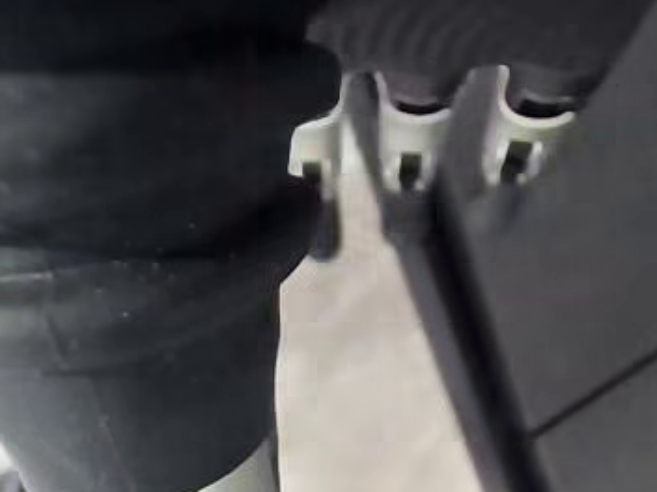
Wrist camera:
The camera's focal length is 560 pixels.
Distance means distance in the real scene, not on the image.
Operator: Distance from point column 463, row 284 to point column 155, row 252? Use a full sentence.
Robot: Going straight from point column 155, row 252 to point column 463, row 284 covers 9.2 in.
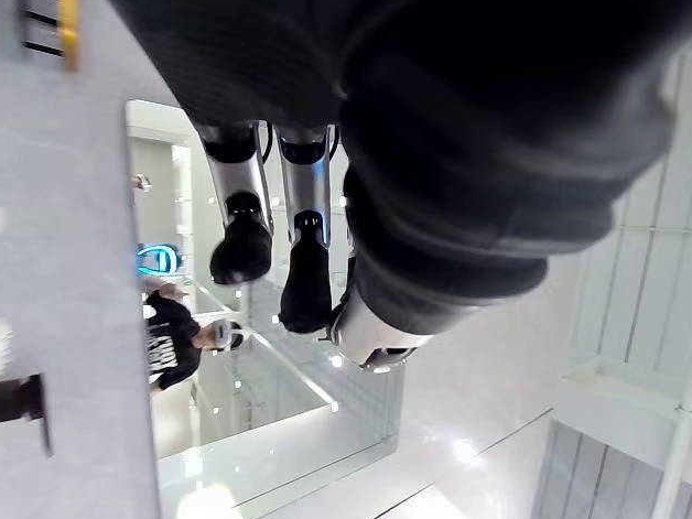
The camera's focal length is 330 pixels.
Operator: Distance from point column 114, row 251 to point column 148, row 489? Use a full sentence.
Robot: Going straight from point column 148, row 489 to point column 114, row 251 covers 15.2 in.
